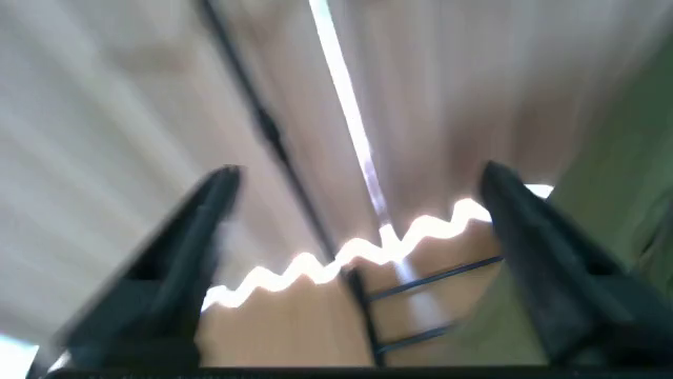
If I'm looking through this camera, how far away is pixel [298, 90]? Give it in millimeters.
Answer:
~656 millimeters
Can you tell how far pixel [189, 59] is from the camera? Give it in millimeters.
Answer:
~572 millimeters
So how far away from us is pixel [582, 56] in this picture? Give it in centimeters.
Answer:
~72 centimeters
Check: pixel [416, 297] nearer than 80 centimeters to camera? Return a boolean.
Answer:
false
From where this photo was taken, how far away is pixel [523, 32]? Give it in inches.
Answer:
~26 inches
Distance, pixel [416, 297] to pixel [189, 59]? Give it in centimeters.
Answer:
~90 centimeters
